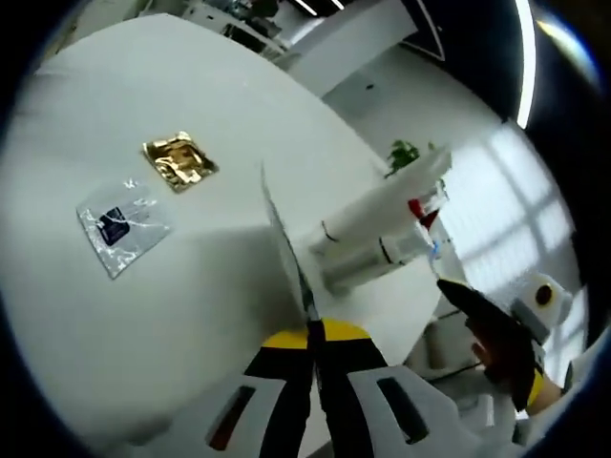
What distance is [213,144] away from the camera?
0.20m

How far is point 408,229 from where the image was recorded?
0.17m

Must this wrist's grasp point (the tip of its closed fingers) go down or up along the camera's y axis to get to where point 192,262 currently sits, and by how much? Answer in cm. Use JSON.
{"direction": "up", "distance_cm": 2.5}

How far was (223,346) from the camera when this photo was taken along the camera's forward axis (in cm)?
11.4

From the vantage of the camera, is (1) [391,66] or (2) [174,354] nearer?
(2) [174,354]

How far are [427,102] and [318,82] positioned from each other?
5.293ft

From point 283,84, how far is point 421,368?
201.3 centimetres

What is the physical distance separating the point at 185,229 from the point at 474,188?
104.79 inches

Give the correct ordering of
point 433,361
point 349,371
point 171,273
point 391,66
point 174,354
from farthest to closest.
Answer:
1. point 391,66
2. point 433,361
3. point 171,273
4. point 174,354
5. point 349,371

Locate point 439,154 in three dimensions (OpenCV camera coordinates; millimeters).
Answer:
(113, -64, 141)

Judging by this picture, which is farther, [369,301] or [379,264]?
[369,301]

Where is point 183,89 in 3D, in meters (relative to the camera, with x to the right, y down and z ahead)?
(-0.187, -0.206, 0.204)

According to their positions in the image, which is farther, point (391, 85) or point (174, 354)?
point (391, 85)

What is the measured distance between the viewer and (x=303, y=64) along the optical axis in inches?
79.59

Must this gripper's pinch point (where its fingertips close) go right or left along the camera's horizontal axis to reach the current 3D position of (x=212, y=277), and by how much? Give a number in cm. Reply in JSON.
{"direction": "left", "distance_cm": 7.1}

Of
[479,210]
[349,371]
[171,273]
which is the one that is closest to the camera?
[349,371]

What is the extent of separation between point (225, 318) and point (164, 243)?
2.77 inches

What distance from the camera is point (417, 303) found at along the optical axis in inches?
18.42

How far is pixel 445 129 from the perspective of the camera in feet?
6.58

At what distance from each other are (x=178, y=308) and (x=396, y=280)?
0.43m

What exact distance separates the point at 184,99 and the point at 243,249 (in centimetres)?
22.8

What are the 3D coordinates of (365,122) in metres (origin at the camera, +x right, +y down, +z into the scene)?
(0.876, -1.655, 2.799)

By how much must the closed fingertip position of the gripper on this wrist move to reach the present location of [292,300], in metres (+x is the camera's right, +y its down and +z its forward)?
(-0.014, 0.019, 0.060)

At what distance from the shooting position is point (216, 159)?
7.77 inches

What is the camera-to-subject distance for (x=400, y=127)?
2.43m

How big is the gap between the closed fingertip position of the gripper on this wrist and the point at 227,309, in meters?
0.06

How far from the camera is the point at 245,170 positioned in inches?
8.94
